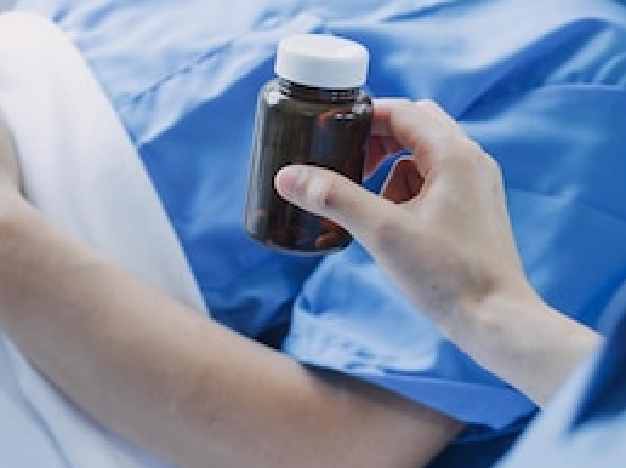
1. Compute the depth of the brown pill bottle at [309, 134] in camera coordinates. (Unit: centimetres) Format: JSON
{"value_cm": 111.0}
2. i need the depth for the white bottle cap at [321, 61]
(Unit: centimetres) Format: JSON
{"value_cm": 108.7}
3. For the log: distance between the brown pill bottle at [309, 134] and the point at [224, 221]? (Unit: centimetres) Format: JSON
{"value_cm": 16.1}
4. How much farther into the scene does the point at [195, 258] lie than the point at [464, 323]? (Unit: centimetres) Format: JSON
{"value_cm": 20.6}
